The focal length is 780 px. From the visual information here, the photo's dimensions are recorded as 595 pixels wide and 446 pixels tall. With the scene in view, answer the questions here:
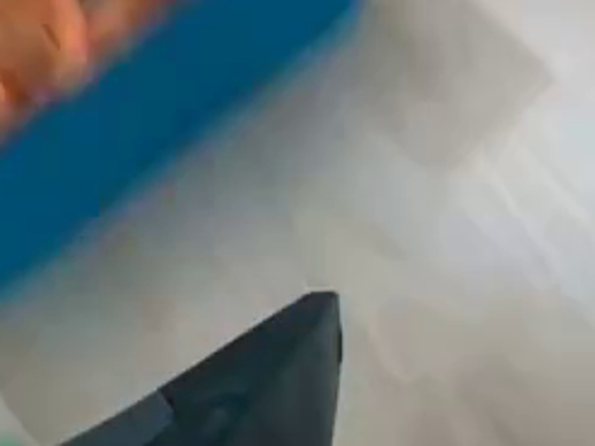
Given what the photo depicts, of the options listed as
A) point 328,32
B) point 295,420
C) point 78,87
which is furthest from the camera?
point 328,32

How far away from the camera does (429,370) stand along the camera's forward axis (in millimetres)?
216

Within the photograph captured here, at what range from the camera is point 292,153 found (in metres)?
0.24

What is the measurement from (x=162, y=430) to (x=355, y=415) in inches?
6.23

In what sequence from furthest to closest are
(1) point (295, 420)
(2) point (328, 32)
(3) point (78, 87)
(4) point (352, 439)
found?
(2) point (328, 32), (4) point (352, 439), (3) point (78, 87), (1) point (295, 420)

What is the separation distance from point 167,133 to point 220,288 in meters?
0.05

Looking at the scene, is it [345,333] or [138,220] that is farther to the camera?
[138,220]

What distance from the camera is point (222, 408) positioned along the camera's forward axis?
73 millimetres

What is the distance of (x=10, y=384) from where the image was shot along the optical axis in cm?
26.4

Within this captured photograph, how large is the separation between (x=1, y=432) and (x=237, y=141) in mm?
114

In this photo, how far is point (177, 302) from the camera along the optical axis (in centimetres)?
24.9

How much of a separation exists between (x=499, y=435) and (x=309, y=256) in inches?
2.94

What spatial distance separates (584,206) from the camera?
20.8 cm

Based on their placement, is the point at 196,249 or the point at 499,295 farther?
the point at 196,249

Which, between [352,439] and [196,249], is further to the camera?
[196,249]

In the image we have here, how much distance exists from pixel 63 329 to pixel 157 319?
1.25 inches

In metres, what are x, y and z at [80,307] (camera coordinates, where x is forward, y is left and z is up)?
(0.260, 0.065, -0.026)

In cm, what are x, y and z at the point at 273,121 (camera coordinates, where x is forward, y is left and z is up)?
(24.8, 0.7, 3.1)

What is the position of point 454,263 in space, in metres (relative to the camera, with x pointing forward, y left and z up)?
(0.219, -0.045, -0.012)

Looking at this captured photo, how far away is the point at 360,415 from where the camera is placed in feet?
0.73

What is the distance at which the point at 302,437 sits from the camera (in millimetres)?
88

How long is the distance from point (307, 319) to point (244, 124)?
162 mm

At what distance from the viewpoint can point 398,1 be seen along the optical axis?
0.24 metres
